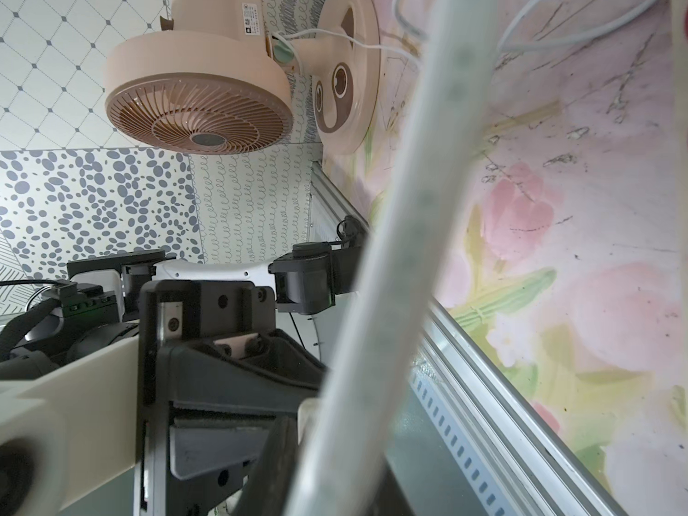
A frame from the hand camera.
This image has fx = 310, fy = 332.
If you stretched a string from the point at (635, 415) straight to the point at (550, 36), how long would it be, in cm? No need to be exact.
Straight line: 23 centimetres.
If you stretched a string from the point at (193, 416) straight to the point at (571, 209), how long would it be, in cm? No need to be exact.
Straight line: 25 centimetres.
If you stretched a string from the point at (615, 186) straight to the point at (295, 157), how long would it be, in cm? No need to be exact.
Straight line: 56 centimetres.
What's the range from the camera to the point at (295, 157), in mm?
Approximately 665 millimetres.
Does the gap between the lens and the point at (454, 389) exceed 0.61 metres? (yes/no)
No.
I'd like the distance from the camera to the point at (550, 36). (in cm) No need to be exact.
About 22 centimetres.
